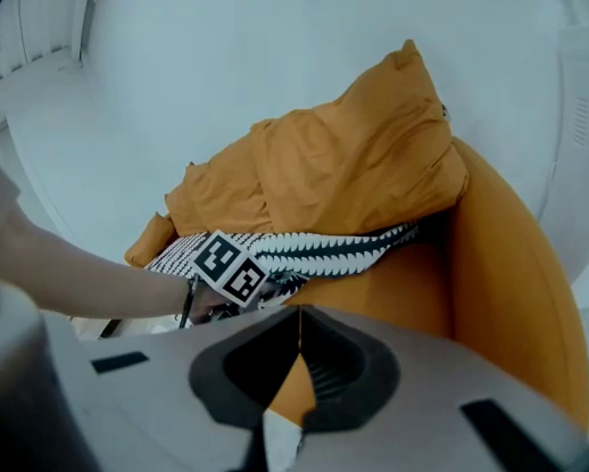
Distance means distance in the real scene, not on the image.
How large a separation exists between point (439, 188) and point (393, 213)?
0.293 feet

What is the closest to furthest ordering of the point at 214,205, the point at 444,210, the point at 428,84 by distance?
1. the point at 428,84
2. the point at 444,210
3. the point at 214,205

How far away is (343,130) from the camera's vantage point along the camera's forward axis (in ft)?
0.952

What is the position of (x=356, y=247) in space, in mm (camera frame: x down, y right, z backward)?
(24, 122, -329)

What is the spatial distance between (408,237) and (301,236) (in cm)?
23.5

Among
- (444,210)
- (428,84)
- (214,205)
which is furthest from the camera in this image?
(214,205)

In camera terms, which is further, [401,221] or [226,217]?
[226,217]

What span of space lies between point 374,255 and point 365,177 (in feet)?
0.497

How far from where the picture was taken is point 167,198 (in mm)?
1033

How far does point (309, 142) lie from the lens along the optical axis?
0.356 metres

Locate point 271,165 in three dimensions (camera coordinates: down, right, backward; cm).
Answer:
(-18.5, -6.3, -42.7)

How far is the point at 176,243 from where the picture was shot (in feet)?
3.336

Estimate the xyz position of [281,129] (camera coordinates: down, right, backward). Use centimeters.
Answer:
(-28.0, -3.7, -39.9)

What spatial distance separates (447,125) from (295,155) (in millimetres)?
328

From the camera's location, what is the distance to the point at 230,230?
0.725 meters

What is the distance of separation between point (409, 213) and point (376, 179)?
3.38 inches

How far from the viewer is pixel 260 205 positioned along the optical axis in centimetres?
58.3

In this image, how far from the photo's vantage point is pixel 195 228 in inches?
37.62

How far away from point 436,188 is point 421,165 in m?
0.045

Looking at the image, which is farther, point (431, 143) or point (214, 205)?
point (214, 205)

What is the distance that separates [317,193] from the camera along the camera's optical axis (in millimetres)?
356

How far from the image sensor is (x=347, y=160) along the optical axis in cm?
29.2
